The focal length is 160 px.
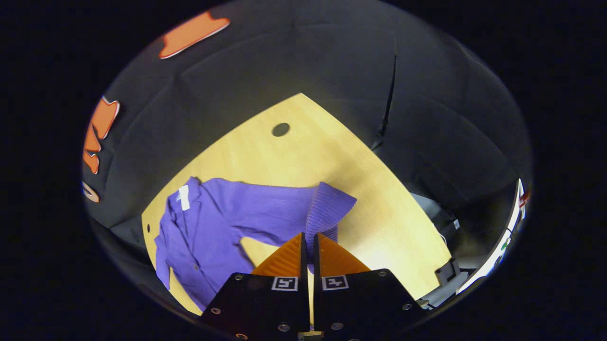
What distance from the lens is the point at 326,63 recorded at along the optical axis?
0.344 metres

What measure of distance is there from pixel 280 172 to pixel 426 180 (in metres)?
0.946

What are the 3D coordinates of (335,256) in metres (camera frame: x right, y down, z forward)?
(0.022, 0.067, 0.093)

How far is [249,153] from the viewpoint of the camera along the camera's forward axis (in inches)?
15.82

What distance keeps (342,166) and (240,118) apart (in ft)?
1.199

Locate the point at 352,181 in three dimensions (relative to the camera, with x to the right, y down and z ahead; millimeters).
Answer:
(97, 14, 298)

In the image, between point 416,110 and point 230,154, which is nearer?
point 230,154

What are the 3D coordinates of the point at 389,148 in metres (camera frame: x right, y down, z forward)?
(0.548, -0.191, 0.868)

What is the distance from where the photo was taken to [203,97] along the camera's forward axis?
0.277 m

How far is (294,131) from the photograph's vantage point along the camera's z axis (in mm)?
399

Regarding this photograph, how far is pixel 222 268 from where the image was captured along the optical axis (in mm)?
247

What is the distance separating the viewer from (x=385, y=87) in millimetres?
464

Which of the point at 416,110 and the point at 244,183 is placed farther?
the point at 416,110

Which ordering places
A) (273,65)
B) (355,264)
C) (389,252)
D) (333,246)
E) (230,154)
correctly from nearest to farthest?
1. (355,264)
2. (333,246)
3. (389,252)
4. (273,65)
5. (230,154)

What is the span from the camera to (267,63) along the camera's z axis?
0.928 feet

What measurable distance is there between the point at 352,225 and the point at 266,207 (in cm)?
18.0

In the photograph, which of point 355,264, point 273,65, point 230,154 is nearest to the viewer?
point 355,264

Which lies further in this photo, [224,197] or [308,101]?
[308,101]

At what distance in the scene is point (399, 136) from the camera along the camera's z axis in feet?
2.305

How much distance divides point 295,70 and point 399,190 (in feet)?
1.464

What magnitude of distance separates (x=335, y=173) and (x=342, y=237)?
0.150 meters

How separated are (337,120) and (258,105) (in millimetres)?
255

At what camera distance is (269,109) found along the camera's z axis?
0.475 meters
